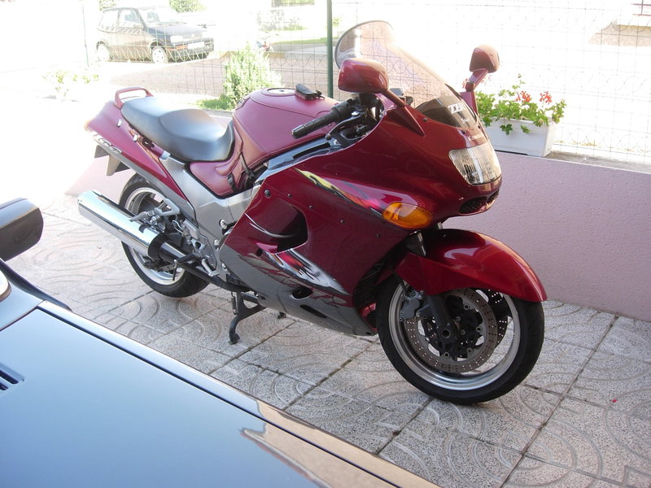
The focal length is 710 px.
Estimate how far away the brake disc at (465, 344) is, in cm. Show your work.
Edge pixels: (417, 355), (492, 309)
True span ≈ 29.8 cm
Apparent span = √((492 − 417)² + (355 − 309)²) = 88 px
Depth = focal length × true span ÷ apparent span = 710 × 29.8 ÷ 88 = 240.4 cm
